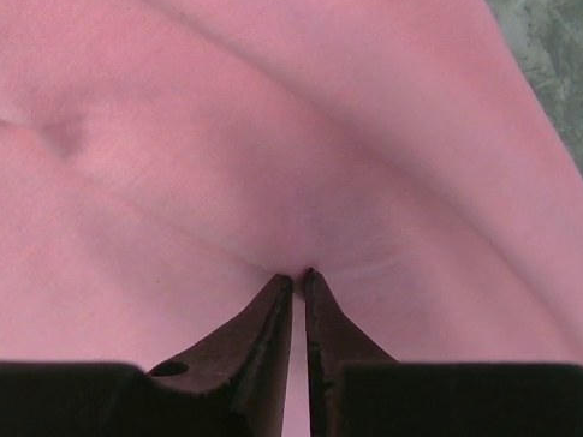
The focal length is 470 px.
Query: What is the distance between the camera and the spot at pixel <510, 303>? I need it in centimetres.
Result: Relative to the camera, the spot at pixel <510, 303> sits at a depth of 16.3 cm.
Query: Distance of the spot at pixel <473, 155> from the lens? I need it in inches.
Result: The spot at pixel <473, 155> lies at roughly 5.1 in from the camera.
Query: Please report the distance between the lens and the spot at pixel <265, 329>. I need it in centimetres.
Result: The range from the camera to the spot at pixel <265, 329> is 9.7 cm.
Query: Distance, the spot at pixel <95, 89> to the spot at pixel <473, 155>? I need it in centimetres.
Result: Going straight from the spot at pixel <95, 89> to the spot at pixel <473, 155> covers 9.8 cm.
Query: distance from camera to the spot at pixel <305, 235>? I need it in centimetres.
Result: Looking through the camera, the spot at pixel <305, 235> is about 13.8 cm away.
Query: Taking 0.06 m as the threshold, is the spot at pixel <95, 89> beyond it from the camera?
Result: yes
